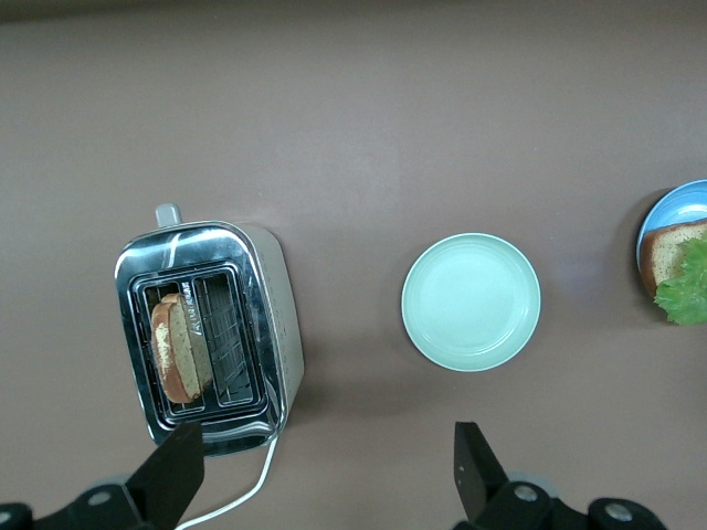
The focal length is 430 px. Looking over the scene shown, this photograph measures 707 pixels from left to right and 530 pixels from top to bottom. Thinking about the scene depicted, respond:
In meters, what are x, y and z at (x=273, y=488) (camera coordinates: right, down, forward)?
(-0.127, 0.332, 0.644)

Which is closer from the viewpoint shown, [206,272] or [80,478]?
[206,272]

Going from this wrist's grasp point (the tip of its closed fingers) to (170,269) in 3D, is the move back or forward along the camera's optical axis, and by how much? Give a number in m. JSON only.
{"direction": "forward", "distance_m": 0.271}

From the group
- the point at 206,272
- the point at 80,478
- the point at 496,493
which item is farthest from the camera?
the point at 80,478

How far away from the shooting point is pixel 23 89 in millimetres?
596

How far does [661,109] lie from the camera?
1.992ft

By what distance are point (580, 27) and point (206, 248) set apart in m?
0.591

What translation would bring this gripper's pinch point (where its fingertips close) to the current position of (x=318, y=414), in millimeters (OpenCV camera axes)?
(-47, 153, 472)

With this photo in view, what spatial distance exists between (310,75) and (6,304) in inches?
21.73

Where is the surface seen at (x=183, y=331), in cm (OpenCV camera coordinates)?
(-17.3, 6.2, 42.6)

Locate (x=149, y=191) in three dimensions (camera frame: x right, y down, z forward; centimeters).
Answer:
(-29.7, -11.2, 60.9)

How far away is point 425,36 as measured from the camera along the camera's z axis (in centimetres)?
59.6

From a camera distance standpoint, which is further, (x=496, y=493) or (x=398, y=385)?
(x=398, y=385)

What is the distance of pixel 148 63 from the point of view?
59.5cm

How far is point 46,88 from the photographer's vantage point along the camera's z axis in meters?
0.596

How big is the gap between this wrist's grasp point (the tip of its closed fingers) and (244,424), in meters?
0.319

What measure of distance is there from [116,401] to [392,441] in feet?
1.365

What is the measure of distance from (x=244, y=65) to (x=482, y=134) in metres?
0.349

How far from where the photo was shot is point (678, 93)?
0.606 meters

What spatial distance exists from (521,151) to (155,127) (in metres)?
0.523

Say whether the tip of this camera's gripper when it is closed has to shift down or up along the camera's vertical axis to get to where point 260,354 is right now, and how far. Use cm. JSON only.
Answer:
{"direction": "down", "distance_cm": 2.6}

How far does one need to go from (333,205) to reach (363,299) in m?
0.142

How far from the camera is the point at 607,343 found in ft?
2.075

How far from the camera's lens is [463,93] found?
603 millimetres

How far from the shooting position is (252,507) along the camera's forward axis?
0.646m

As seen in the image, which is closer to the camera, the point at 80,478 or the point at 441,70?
the point at 441,70

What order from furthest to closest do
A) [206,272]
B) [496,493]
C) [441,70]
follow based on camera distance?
[441,70]
[206,272]
[496,493]
